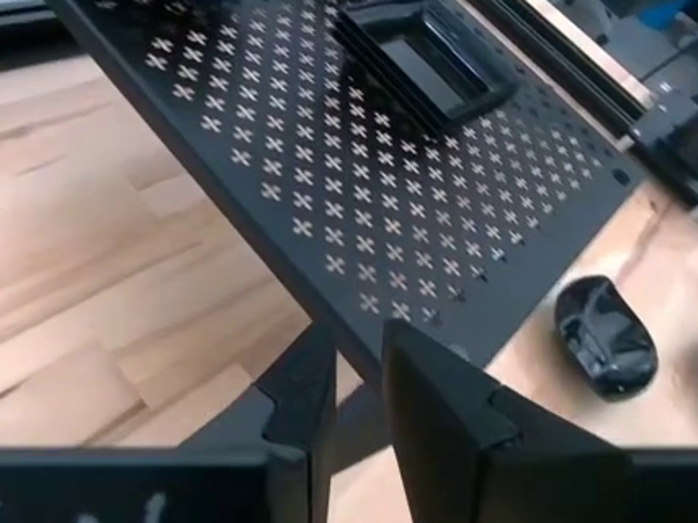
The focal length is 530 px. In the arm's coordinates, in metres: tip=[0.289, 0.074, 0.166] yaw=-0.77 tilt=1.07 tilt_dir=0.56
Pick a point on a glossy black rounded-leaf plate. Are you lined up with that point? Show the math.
Glossy black rounded-leaf plate: pixel (608, 345)
Where the gripper would land, going straight down: (179, 520)
Offset right in the image: about 0.278 m
Offset up in the image: about 0.130 m
Image right, in the arm's axes = (cos(yaw), sin(yaw)) = (cos(-0.77), sin(-0.77)) = (0.718, -0.696)
Image up, in the arm's axes = (-sin(yaw), cos(yaw)) = (0.696, 0.718)
Move = offset right * image right + offset up * image up = 0.278 * (0.718, -0.696) + 0.130 * (0.696, 0.718) = (0.290, -0.100) m
Goal = tip + move = (0.289, 0.074) + (0.290, -0.100) = (0.579, -0.026) m
Length of the move = sqrt(0.290^2 + (-0.100)^2) = 0.307 m
Lined up (within 0.02 m)? 0.307 >= 0.02, so no
